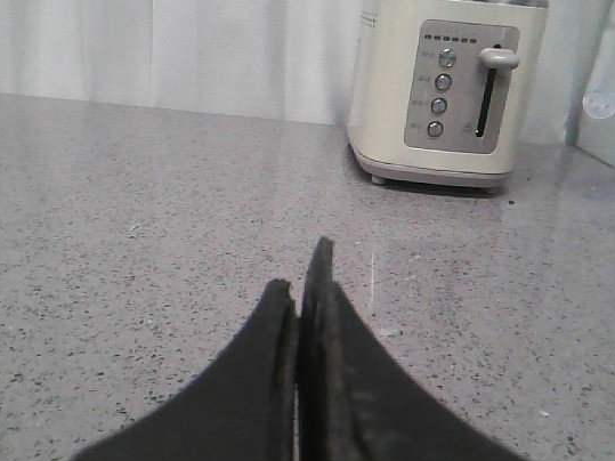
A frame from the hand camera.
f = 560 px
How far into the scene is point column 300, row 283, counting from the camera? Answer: About 34.4 centimeters from the camera.
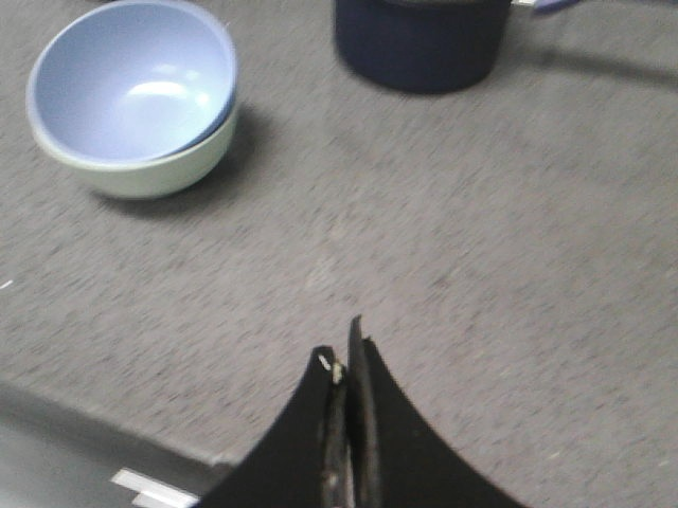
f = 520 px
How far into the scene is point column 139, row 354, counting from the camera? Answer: About 29.9 centimeters from the camera.
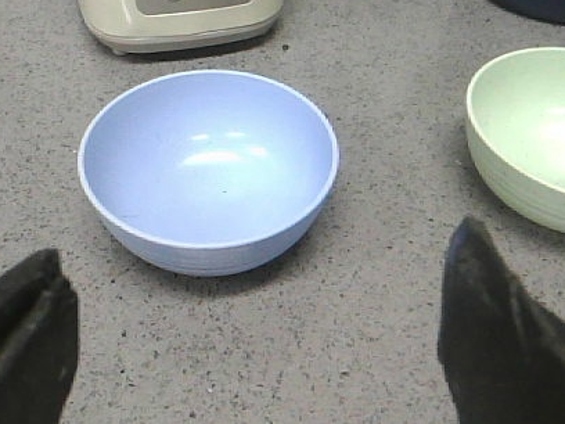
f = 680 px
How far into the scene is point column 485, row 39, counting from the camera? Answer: About 52.6 centimeters from the camera.
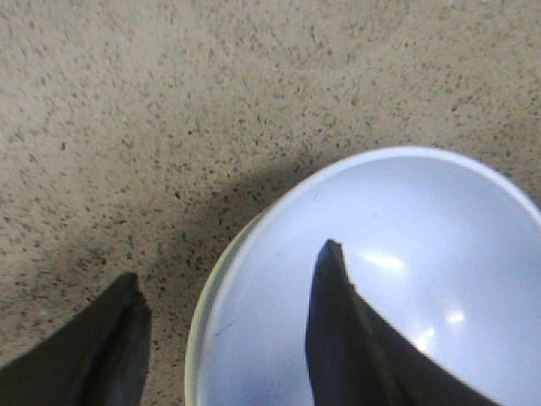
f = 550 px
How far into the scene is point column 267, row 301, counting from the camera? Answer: About 19.6 centimeters from the camera.
